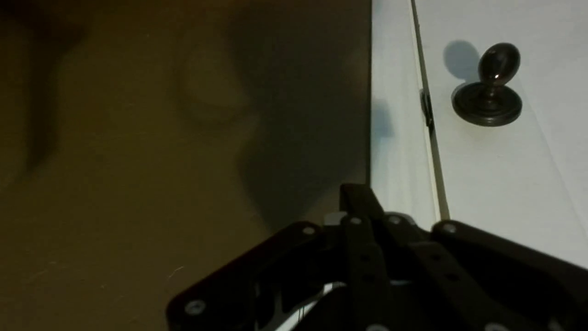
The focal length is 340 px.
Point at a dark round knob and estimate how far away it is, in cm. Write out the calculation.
Location: (488, 104)
Endpoints: (485, 52), (487, 126)
Apparent size = √((487 − 485)² + (126 − 52)²) = 74 px
Physical size ≈ 7.4 cm
Depth = focal length × physical size ÷ apparent size = 340 × 7.4 ÷ 74 = 34.0 cm
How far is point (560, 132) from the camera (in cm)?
33.9
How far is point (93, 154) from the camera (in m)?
0.441
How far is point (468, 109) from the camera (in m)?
0.358
